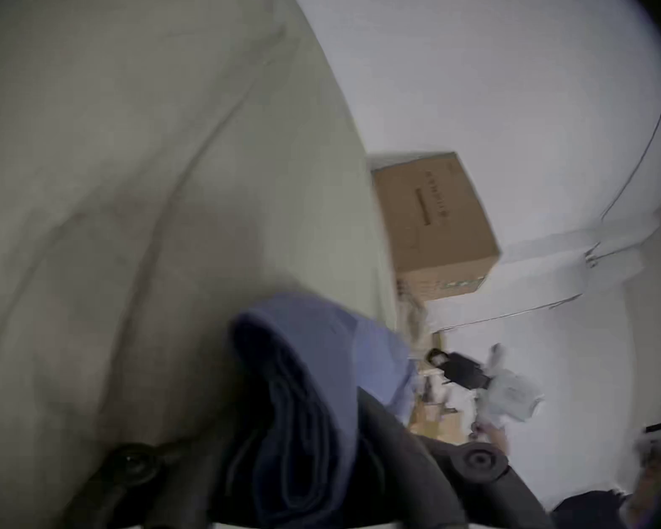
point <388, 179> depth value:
116.0 centimetres.
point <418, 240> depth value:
98.4 centimetres.
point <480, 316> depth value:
294.2 centimetres.
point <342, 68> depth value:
68.5 centimetres.
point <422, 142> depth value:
103.1 centimetres.
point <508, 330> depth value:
275.8 centimetres.
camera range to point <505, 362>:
30.9 centimetres.
